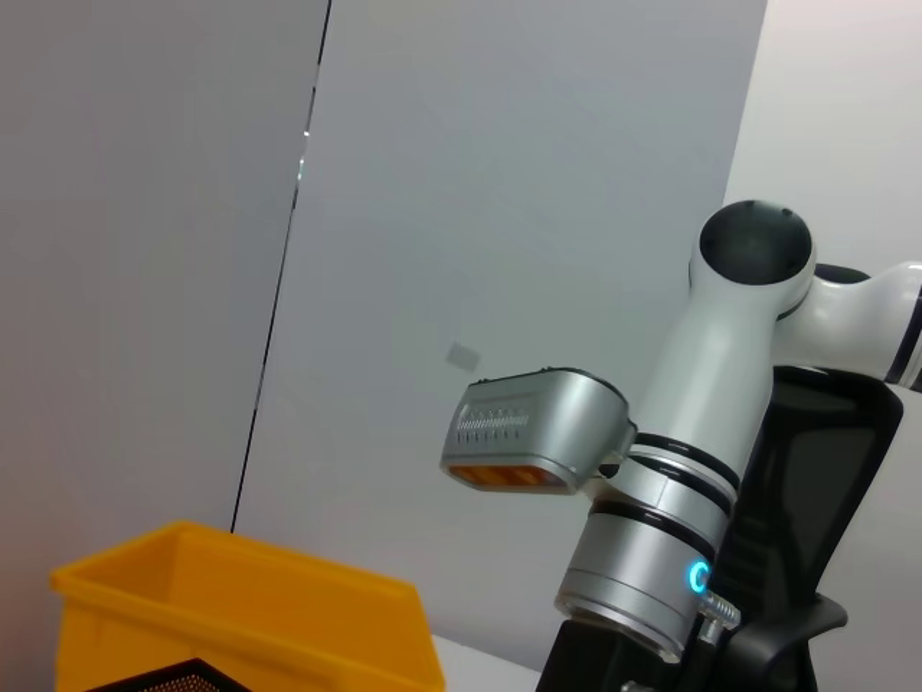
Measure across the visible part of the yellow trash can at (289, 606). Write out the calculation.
Actual span ≈ 21.9 cm
Endpoints: (65, 606), (421, 606)
Apparent span = 421 − 65 = 356 px
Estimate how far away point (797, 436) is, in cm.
170.1
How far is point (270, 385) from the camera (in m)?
0.877
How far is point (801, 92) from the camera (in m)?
2.206
